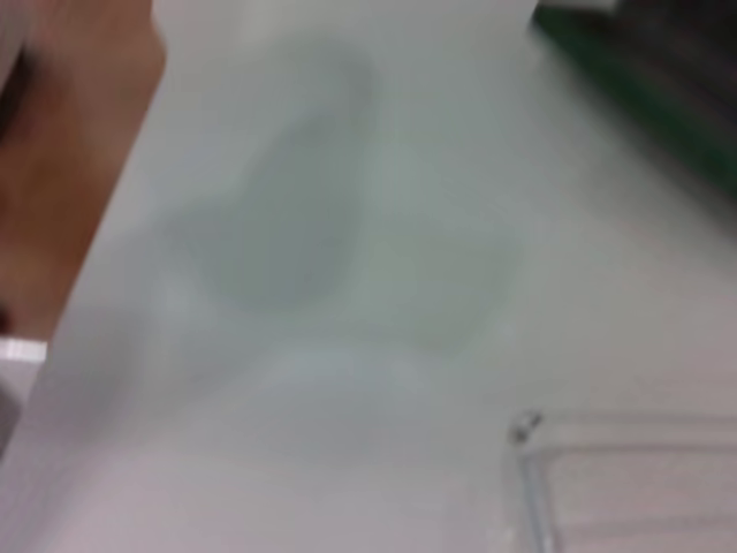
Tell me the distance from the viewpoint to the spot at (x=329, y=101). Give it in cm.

37.8 cm from the camera.

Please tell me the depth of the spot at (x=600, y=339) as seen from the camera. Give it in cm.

Somewhere near 30.7 cm.

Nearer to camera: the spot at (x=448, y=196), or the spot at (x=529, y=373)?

I'd say the spot at (x=529, y=373).

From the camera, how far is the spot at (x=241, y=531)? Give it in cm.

25.9 cm.

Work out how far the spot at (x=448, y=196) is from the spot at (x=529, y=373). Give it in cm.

About 9.9 cm, straight-line.

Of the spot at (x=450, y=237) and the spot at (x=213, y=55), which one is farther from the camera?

That would be the spot at (x=213, y=55).

